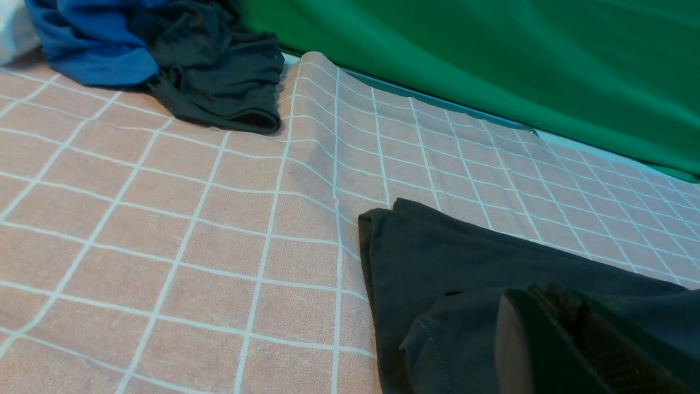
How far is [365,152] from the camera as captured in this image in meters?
0.469

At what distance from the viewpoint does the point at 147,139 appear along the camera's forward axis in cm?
36.9

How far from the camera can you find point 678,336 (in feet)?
1.095

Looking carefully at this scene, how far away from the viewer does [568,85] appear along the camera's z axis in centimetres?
64.8

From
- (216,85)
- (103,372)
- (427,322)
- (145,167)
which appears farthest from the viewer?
(216,85)

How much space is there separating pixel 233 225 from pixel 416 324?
13.5 centimetres

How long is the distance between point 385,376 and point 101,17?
0.369 meters

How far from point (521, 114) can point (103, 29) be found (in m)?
0.502

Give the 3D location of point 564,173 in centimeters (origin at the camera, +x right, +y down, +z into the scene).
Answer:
(24.9, -3.4, 58.0)

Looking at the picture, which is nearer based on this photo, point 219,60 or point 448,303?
point 448,303

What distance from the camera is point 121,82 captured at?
41.1 cm

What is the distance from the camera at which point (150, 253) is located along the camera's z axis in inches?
11.23

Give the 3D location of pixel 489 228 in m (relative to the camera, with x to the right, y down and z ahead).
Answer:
(0.119, 0.022, 0.429)

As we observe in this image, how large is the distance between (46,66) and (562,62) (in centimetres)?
56.9

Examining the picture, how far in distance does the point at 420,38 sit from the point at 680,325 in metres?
0.419

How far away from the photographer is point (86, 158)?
33.2cm

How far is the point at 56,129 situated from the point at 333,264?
8.51 inches

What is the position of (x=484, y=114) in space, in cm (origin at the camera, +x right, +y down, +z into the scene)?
(17.6, -11.7, 65.5)

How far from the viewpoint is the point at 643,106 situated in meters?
0.669

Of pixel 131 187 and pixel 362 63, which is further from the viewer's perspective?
pixel 362 63

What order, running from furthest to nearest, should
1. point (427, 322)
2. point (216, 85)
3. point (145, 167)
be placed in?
point (216, 85) > point (145, 167) > point (427, 322)

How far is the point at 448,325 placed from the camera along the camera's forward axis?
0.289 metres

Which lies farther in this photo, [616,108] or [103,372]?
[616,108]
